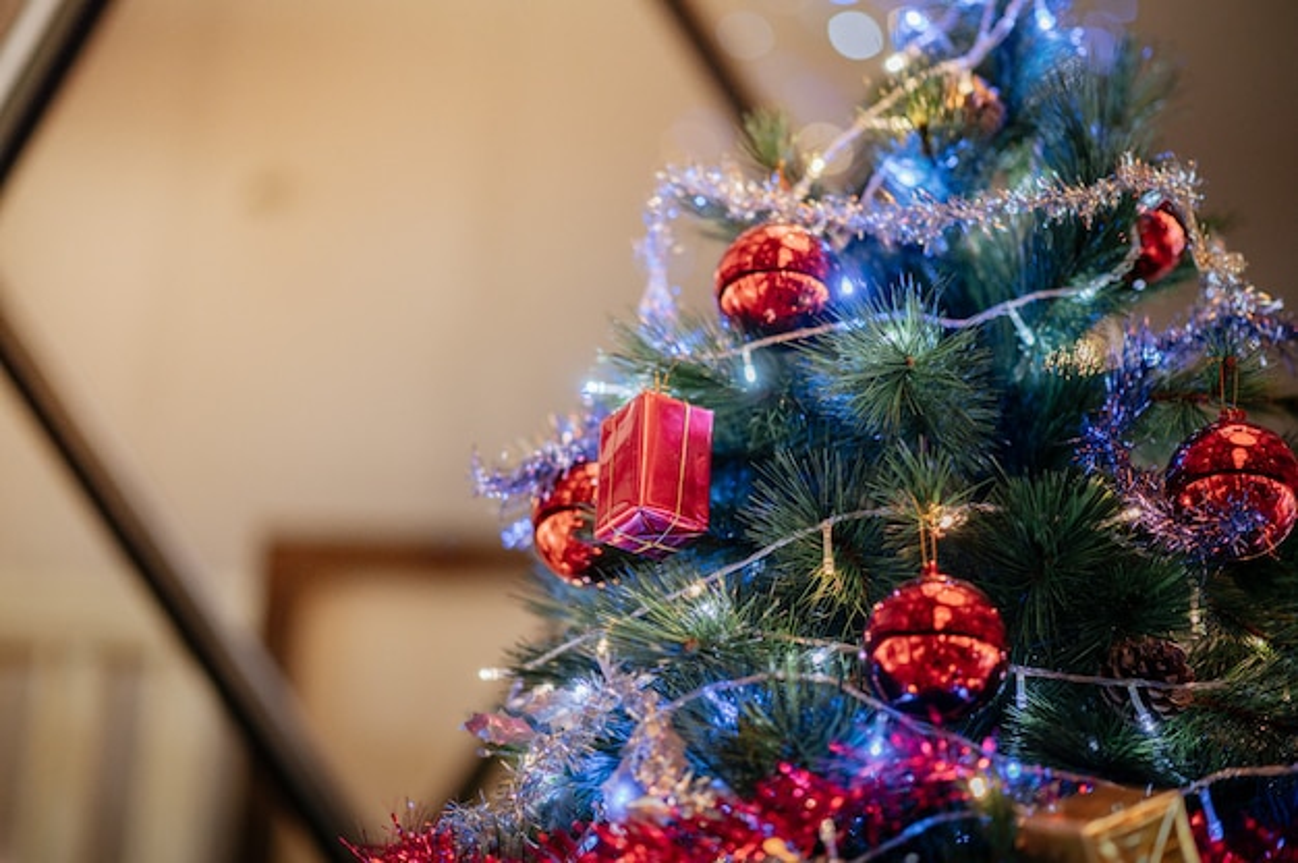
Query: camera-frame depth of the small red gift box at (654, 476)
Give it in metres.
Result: 0.784 metres
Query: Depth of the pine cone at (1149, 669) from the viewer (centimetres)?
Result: 77.8 centimetres
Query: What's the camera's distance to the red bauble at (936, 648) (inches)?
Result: 27.5 inches
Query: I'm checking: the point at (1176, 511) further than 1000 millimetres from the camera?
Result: No
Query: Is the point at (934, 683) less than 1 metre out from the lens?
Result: Yes
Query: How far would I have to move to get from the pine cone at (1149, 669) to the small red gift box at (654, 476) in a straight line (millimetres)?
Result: 233 millimetres
